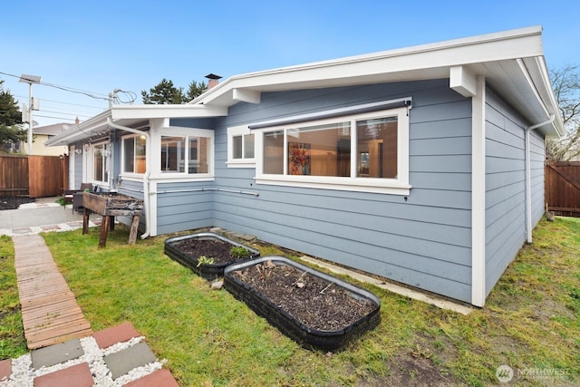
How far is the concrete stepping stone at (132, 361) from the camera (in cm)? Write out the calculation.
Edges: (108, 368), (150, 349)
True size ≈ 33.7 cm
Size in the image = √((150 − 108)² + (368 − 349)²) = 46 px
Focal length ≈ 290 px
Depth = focal length × true size ÷ size in the image = 290 × 33.7 ÷ 46 = 212.5 cm
